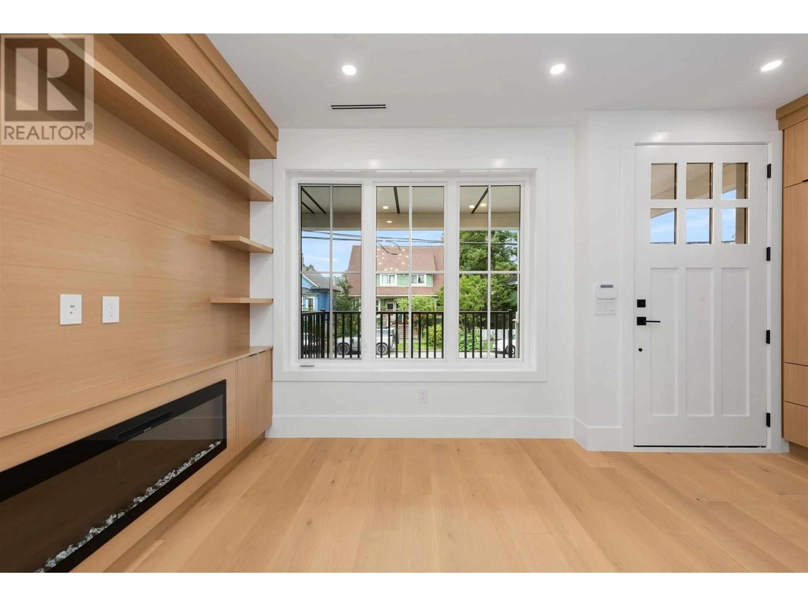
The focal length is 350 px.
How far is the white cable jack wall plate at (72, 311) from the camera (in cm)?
137.9
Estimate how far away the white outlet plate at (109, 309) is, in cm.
157.1
